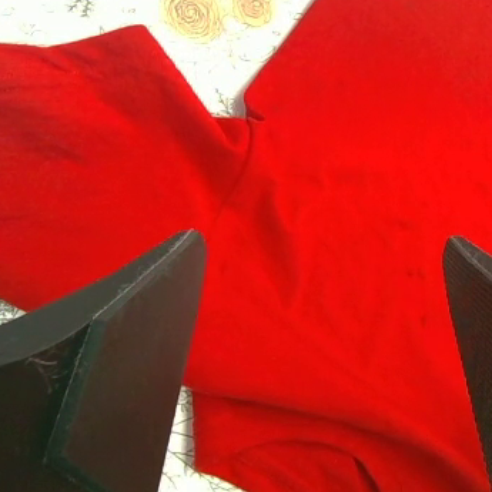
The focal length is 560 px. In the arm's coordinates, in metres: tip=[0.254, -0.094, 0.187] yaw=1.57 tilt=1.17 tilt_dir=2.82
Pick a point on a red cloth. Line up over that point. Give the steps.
Red cloth: pixel (447, 97)
Where the gripper would land: (128, 261)
Error right in the image ≈ 0.231 m
Error up in the image ≈ 0.130 m
Image right, in the arm's axes = (cos(yaw), sin(yaw)) = (cos(1.57), sin(1.57)) = (0.001, 1.000)
Image up, in the arm's axes = (-sin(yaw), cos(yaw)) = (-1.000, 0.001)
Move = error right × image right + error up × image up = 0.231 × (0.001, 1.000) + 0.130 × (-1.000, 0.001) = (-0.130, 0.231) m
Target = tip + move = (0.254, -0.094) + (-0.130, 0.231) = (0.124, 0.137) m
Length of the move = √((-0.130)² + 0.231²) = 0.265 m
Lined up already (within 0.02 m)? 0.265 ≥ 0.02, so no
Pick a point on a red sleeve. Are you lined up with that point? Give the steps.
Red sleeve: pixel (52, 161)
Where the gripper would land: (128, 261)
Error right in the image ≈ -0.040 m
Error up in the image ≈ 0.047 m
Image right, in the arm's axes = (cos(yaw), sin(yaw)) = (cos(1.57), sin(1.57)) = (0.001, 1.000)
Image up, in the arm's axes = (-sin(yaw), cos(yaw)) = (-1.000, 0.001)
Move = error right × image right + error up × image up = -0.040 × (0.001, 1.000) + 0.047 × (-1.000, 0.001) = (-0.047, -0.040) m
Target = tip + move = (0.254, -0.094) + (-0.047, -0.040) = (0.207, -0.134) m
Length of the move = √((-0.047)² + (-0.040)²) = 0.062 m
Lined up (within 0.02 m)? 0.062 ≥ 0.02, so no
